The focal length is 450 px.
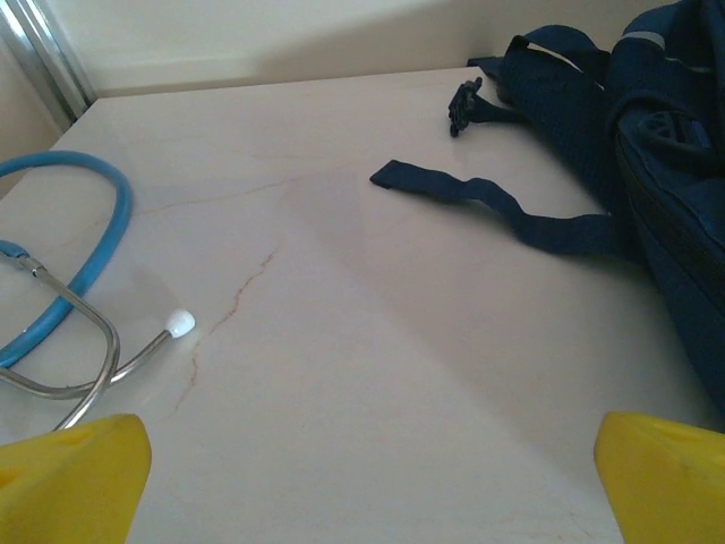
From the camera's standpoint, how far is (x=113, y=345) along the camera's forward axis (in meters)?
0.194

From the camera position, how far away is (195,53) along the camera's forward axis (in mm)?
414

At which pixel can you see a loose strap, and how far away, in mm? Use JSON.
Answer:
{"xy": [491, 193], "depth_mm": 245}

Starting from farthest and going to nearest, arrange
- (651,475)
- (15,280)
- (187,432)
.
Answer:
1. (15,280)
2. (187,432)
3. (651,475)

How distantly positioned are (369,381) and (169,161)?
238mm

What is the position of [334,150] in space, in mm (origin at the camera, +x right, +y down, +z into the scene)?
(-20, -85, 314)

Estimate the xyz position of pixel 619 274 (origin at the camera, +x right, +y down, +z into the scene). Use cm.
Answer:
(12.2, 0.2, 21.1)

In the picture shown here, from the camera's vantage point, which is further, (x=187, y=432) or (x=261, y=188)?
(x=261, y=188)

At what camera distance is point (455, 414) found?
0.560 feet

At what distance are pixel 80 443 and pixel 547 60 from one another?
0.339 m

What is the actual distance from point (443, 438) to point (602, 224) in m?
0.132

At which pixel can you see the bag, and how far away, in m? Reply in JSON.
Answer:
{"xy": [663, 149], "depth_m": 0.201}

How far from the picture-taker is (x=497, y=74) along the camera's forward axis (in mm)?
354

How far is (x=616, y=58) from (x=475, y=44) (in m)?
0.175

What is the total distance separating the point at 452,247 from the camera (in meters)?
0.235

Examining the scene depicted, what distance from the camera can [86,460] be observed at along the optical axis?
76 mm

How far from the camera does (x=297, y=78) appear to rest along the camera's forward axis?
430 millimetres

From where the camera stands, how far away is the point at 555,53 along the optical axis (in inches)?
11.98

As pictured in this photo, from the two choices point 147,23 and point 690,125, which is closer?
point 690,125
